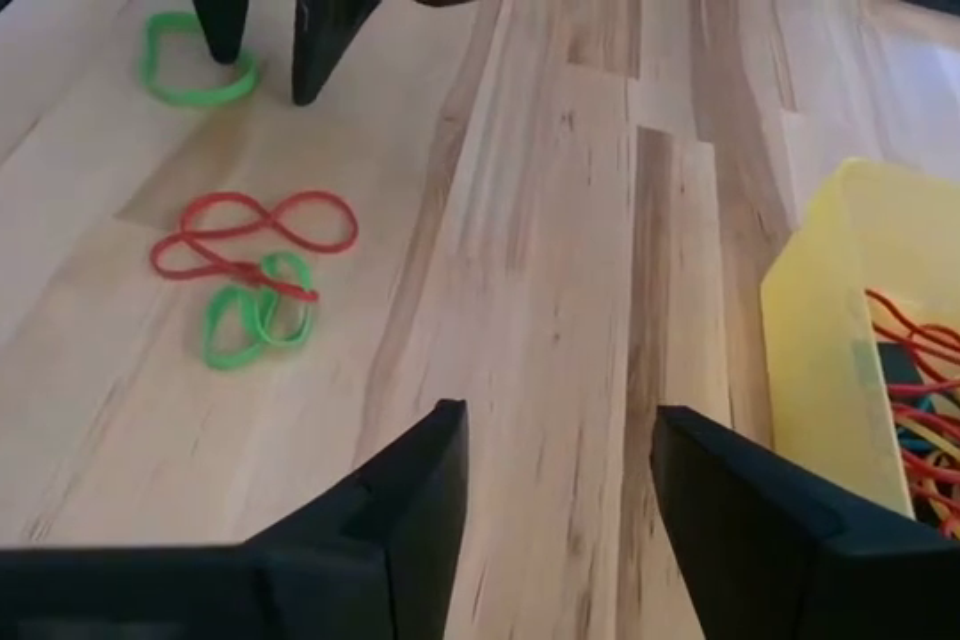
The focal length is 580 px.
distance from fingertips to the translucent yellow bin at column 957, row 248 (millimeters)? Just the number.
Answer: 239
